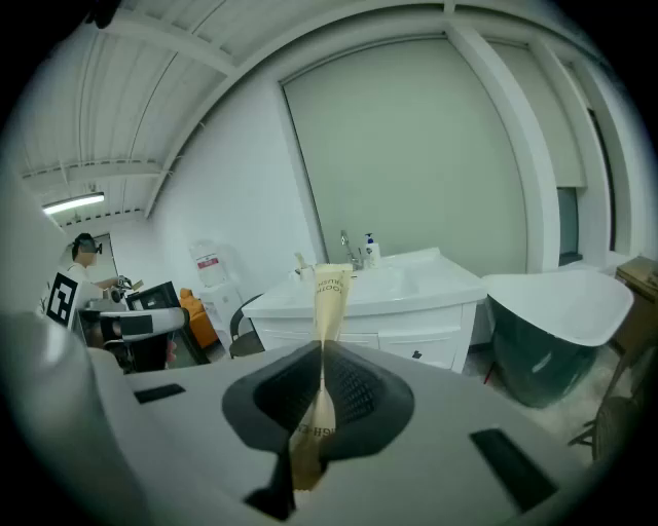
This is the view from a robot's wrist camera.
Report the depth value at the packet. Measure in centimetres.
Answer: Seen from the camera, the packet lies at a depth of 11.3 cm.
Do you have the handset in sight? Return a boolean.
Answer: False
